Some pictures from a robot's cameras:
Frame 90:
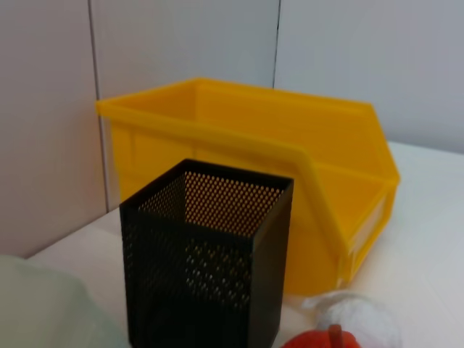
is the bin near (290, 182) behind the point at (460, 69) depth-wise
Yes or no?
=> No
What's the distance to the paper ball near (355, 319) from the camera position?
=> Along the camera's viewing axis, the paper ball near (355, 319) is 9.8 in out.
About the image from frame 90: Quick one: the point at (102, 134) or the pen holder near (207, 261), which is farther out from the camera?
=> Of the pen holder near (207, 261) and the point at (102, 134), the one farther from the camera is the point at (102, 134).
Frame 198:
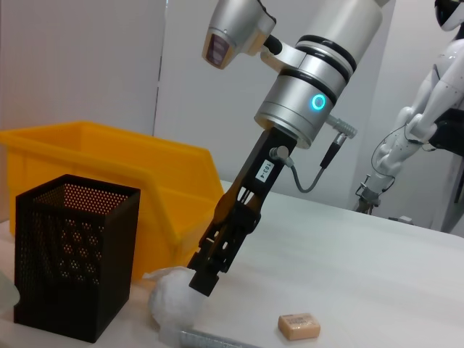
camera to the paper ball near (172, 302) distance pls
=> The range from the camera to the paper ball near (172, 302) is 14.4 in.
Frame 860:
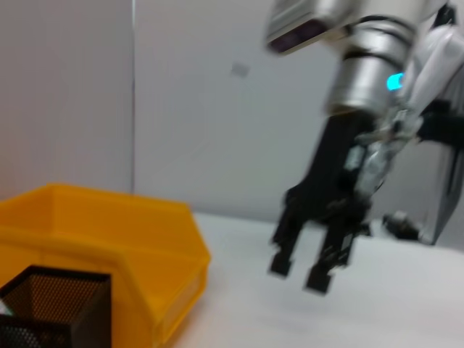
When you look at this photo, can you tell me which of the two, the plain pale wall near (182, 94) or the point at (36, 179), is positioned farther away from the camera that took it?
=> When the plain pale wall near (182, 94) and the point at (36, 179) are compared by camera distance, the farther is the plain pale wall near (182, 94).
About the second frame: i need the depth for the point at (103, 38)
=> From the lens, the point at (103, 38) is about 25.9 in away.
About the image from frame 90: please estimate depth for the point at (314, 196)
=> The depth of the point at (314, 196) is 10.9 in.
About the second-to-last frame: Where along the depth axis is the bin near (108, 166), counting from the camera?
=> The image puts the bin near (108, 166) at a depth of 16.6 in.
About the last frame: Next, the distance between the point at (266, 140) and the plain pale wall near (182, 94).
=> distance from the point at (266, 140) to the plain pale wall near (182, 94) is roughly 7.0 in
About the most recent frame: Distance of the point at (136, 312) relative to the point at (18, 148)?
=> Going straight from the point at (18, 148) to the point at (136, 312) covers 10.8 in.
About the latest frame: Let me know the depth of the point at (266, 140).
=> The point at (266, 140) lies at roughly 31.6 in from the camera.
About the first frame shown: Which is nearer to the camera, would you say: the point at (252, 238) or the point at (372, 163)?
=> Of the point at (252, 238) and the point at (372, 163), the one in front from the camera's view is the point at (252, 238).
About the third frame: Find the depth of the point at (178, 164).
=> The distance between the lens and the point at (178, 164) is 33.5 in.
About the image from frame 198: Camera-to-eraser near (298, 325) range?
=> In camera coordinates, the eraser near (298, 325) has a depth of 15.4 in.
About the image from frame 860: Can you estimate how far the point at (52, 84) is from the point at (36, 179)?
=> Straight-line distance, the point at (36, 179) to the point at (52, 84): 5.1 in.
